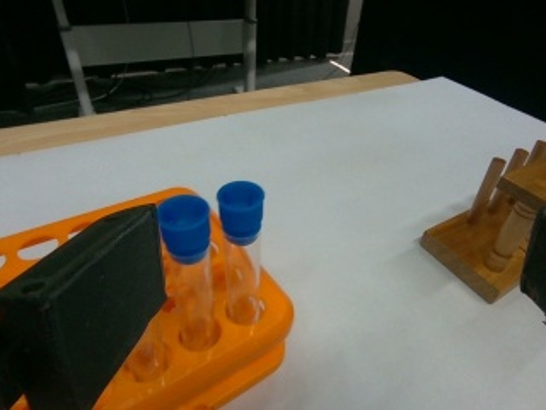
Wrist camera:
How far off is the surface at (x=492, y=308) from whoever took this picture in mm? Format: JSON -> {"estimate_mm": 236}
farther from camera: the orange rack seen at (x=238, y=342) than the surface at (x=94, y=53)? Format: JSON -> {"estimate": false}
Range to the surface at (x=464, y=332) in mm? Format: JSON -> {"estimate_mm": 222}
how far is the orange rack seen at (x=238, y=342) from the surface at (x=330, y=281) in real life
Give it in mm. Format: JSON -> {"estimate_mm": 106}
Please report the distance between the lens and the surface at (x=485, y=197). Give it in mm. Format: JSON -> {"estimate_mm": 268}
